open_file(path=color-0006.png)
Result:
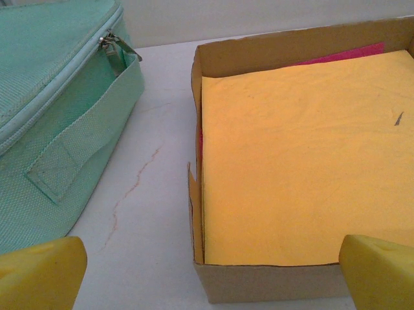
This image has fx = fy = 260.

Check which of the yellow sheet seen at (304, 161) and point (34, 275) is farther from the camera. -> yellow sheet seen at (304, 161)
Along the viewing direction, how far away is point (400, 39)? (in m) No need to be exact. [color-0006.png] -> 0.24
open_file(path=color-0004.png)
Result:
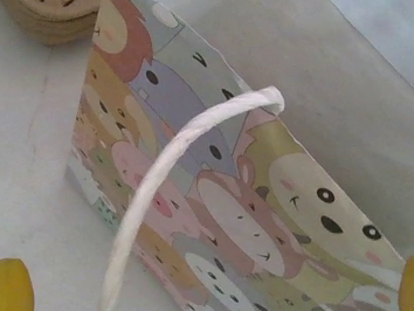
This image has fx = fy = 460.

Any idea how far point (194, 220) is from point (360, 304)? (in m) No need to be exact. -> 0.08
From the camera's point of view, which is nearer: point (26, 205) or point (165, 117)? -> point (165, 117)
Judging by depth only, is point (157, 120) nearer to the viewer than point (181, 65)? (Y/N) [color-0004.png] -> N
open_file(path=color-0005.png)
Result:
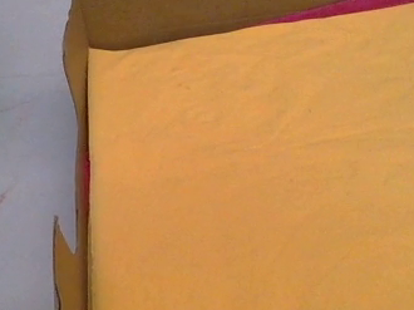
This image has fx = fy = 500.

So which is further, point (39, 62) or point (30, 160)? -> point (39, 62)
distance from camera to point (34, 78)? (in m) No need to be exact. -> 0.29
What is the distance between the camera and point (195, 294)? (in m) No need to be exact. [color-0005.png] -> 0.16
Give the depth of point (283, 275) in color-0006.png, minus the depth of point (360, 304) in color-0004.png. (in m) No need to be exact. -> -0.06
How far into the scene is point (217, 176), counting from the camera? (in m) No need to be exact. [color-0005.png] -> 0.20
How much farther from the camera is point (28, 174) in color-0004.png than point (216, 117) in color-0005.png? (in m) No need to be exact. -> 0.14
